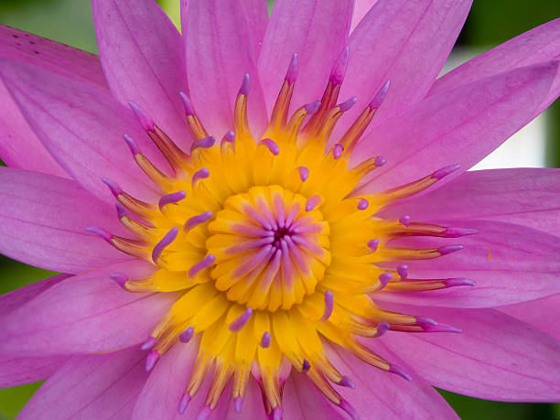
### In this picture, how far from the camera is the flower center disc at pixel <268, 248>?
Maybe 119 millimeters.

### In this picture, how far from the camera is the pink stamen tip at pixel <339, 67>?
Maybe 120 millimeters.

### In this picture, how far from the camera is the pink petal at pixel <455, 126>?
Maybe 125 millimeters.

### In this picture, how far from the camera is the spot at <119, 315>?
Maybe 118 millimeters.

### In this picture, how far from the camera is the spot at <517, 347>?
Maybe 123 millimeters.

